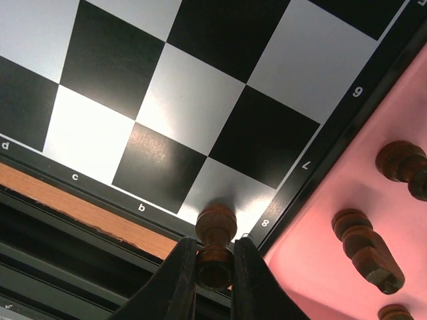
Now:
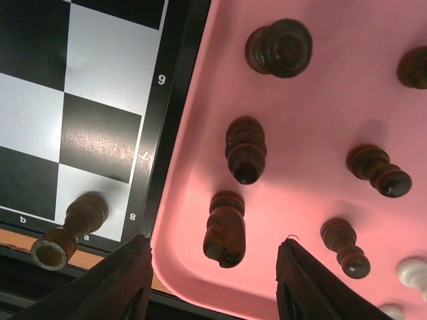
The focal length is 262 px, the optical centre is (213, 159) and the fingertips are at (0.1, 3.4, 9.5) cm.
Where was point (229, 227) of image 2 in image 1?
[382, 252]
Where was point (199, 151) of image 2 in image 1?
[344, 166]
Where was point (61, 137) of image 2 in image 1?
[223, 129]
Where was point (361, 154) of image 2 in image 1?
out of view
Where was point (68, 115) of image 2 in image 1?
[239, 110]
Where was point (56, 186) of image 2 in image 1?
[193, 180]
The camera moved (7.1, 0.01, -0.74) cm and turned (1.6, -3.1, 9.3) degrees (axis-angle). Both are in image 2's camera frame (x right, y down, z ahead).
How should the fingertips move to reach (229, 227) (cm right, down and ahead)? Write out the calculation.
Same point in image 1: (382, 252)
Lens distortion: small
With the camera's turn undone = (382, 252) rotated by (-1.6, 3.1, -9.3) degrees = (419, 233)
Parallax in x = 419 - 229 = 190 px
Pixels from centre = 419 - 213 = 206 px
Depth = (focal length × move right - pixels from centre × move ahead) / parallax = (262 × 7.1 - 206 × (-0.74)) / 190 = (1860.2 - (-152.44)) / 190 = 2012.64 / 190 = 10.6 cm
Right of the camera = (x - centre x) × depth / focal length = (229 - 213) × 10.6 / 262 = 0.6 cm
Down from the camera = (y - centre y) × depth / focal length = (227 - 159) × 10.6 / 262 = 2.8 cm
Offset = (right, down, depth) - fingertips = (0.6, 2.8, 10.6) - (0.1, 3.4, 9.5) = (0.5, -0.6, 1.1) cm
Would closing now pinch that exact spot? maybe
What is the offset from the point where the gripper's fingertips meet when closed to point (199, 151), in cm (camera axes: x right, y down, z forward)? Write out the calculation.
Same point in image 1: (344, 166)
Lens distortion: small
With the camera's turn undone = (344, 166) rotated by (-1.6, 3.1, -9.3) degrees = (362, 151)
Parallax in x = 362 - 199 = 163 px
Pixels from centre = 362 - 213 = 149 px
Depth = (focal length × move right - pixels from centre × move ahead) / parallax = (262 × 7.1 - 149 × (-0.74)) / 163 = (1860.2 - (-110.26)) / 163 = 1970.46 / 163 = 12.1 cm
Right of the camera = (x - centre x) × depth / focal length = (199 - 213) × 12.1 / 262 = -0.6 cm
Down from the camera = (y - centre y) × depth / focal length = (151 - 159) × 12.1 / 262 = -0.4 cm
Offset = (right, down, depth) - fingertips = (-0.6, -0.4, 12.1) - (0.1, 3.4, 9.5) = (-0.7, -3.8, 2.6) cm
Would closing now pinch that exact spot? no
